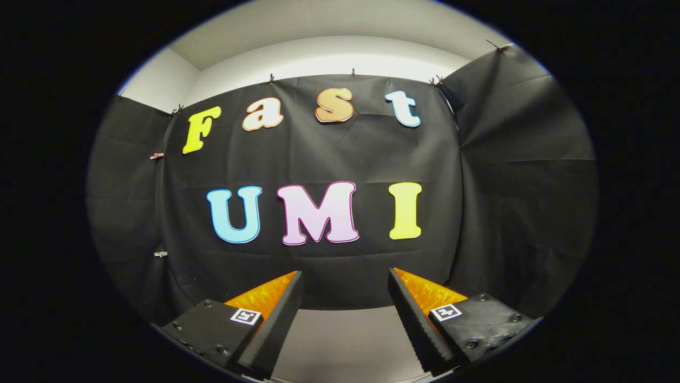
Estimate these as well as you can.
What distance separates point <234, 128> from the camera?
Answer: 839 mm
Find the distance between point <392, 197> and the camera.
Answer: 822 mm
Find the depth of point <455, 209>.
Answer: 826 mm
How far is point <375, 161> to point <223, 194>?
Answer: 808 mm
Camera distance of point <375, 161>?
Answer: 855 mm
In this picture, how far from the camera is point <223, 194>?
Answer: 789 mm
